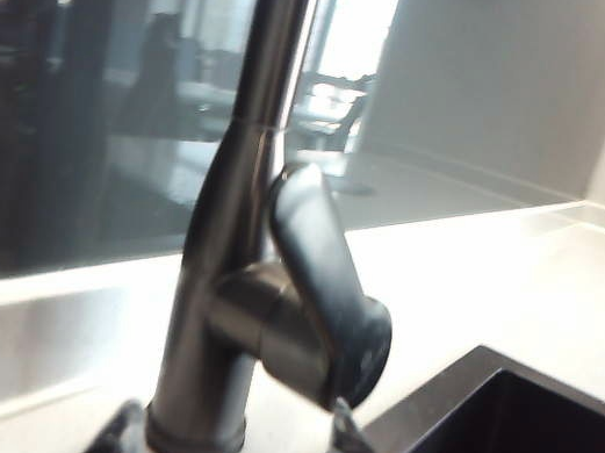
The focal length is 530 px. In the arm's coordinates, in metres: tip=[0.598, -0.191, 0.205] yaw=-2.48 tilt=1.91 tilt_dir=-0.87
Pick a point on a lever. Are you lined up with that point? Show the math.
Lever: pixel (321, 280)
Spot straight below the gripper: below the image
Gap right in the image ≈ 0.016 m
Gap up in the image ≈ 0.057 m
Image right, in the arm's axes = (cos(yaw), sin(yaw)) = (cos(-2.48), sin(-2.48)) = (-0.789, -0.614)
Image up, in the arm's axes = (-sin(yaw), cos(yaw)) = (0.614, -0.789)
Move = gap right * image right + gap up * image up = 0.016 * (-0.789, -0.614) + 0.057 * (0.614, -0.789) = (0.022, -0.055) m
New position = tip + move = (0.598, -0.191) + (0.022, -0.055) = (0.620, -0.246) m
Distance to move = sqrt(0.022^2 + (-0.055)^2) = 0.059 m
Lined up (within 0.02 m)? 0.059 >= 0.02, so no
